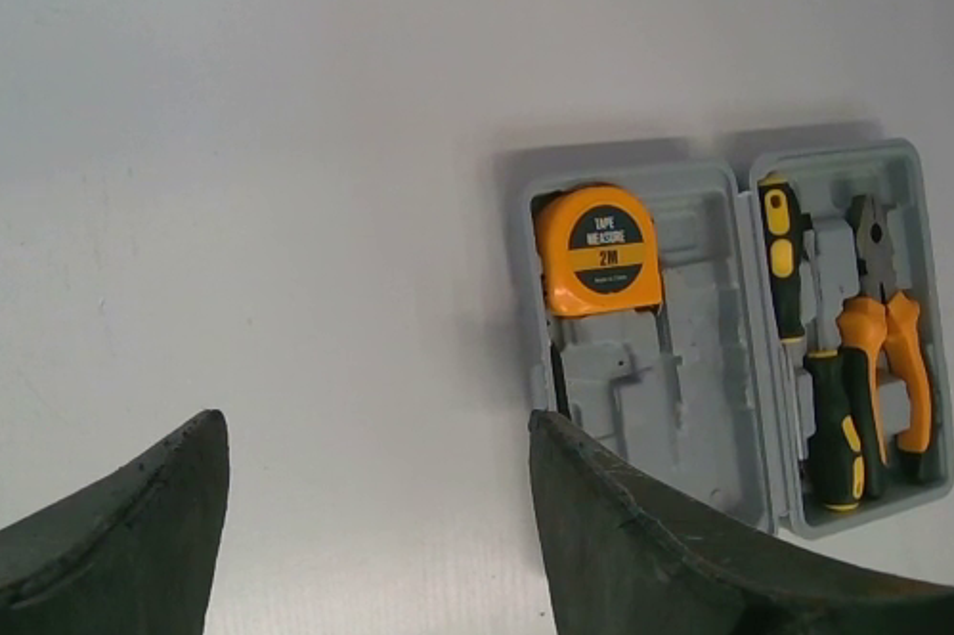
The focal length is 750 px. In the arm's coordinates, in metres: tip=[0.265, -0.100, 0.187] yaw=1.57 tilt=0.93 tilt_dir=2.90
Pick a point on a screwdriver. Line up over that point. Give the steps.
Screwdriver: pixel (834, 450)
Going straight down, the gripper lands at: (258, 388)
Offset right in the image: about 0.296 m
Offset up in the image: about -0.040 m
Image right, in the arm's axes = (cos(yaw), sin(yaw)) = (cos(1.57), sin(1.57)) = (0.001, 1.000)
Image up, in the arm's axes = (-sin(yaw), cos(yaw)) = (-1.000, 0.001)
Move = offset right * image right + offset up * image up = 0.296 * (0.001, 1.000) + (-0.040) * (-1.000, 0.001) = (0.040, 0.296) m
Goal = tip + move = (0.265, -0.100) + (0.040, 0.296) = (0.305, 0.196) m
Distance to move = sqrt(0.040^2 + 0.296^2) = 0.299 m
Lined up already (within 0.02 m)? 0.299 >= 0.02, so no
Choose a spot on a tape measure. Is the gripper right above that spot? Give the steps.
Tape measure: pixel (597, 240)
Going straight down, the gripper lands at: (258, 388)
Offset right in the image: about 0.150 m
Offset up in the image: about 0.065 m
Image right, in the arm's axes = (cos(yaw), sin(yaw)) = (cos(1.57), sin(1.57)) = (0.001, 1.000)
Image up, in the arm's axes = (-sin(yaw), cos(yaw)) = (-1.000, 0.001)
Move = offset right * image right + offset up * image up = 0.150 * (0.001, 1.000) + 0.065 * (-1.000, 0.001) = (-0.065, 0.150) m
Goal = tip + move = (0.265, -0.100) + (-0.065, 0.150) = (0.200, 0.050) m
Distance to move = sqrt((-0.065)^2 + 0.150^2) = 0.163 m
Lined up (within 0.02 m)? 0.163 >= 0.02, so no
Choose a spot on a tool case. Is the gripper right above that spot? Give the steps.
Tool case: pixel (691, 387)
Going straight down, the gripper lands at: (258, 388)
Offset right in the image: about 0.213 m
Offset up in the image: about -0.005 m
Image right, in the arm's axes = (cos(yaw), sin(yaw)) = (cos(1.57), sin(1.57)) = (0.001, 1.000)
Image up, in the arm's axes = (-sin(yaw), cos(yaw)) = (-1.000, 0.001)
Move = offset right * image right + offset up * image up = 0.213 * (0.001, 1.000) + (-0.005) * (-1.000, 0.001) = (0.005, 0.213) m
Goal = tip + move = (0.265, -0.100) + (0.005, 0.213) = (0.270, 0.113) m
Distance to move = sqrt(0.005^2 + 0.213^2) = 0.213 m
Lined up (within 0.02 m)? 0.213 >= 0.02, so no
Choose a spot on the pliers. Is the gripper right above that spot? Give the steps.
Pliers: pixel (876, 324)
Going straight down, the gripper lands at: (258, 388)
Offset right in the image: about 0.325 m
Offset up in the image: about 0.026 m
Image right, in the arm's axes = (cos(yaw), sin(yaw)) = (cos(1.57), sin(1.57)) = (0.001, 1.000)
Image up, in the arm's axes = (-sin(yaw), cos(yaw)) = (-1.000, 0.001)
Move = offset right * image right + offset up * image up = 0.325 * (0.001, 1.000) + 0.026 * (-1.000, 0.001) = (-0.026, 0.325) m
Goal = tip + move = (0.265, -0.100) + (-0.026, 0.325) = (0.239, 0.225) m
Distance to move = sqrt((-0.026)^2 + 0.325^2) = 0.326 m
Lined up (within 0.02 m)? 0.326 >= 0.02, so no
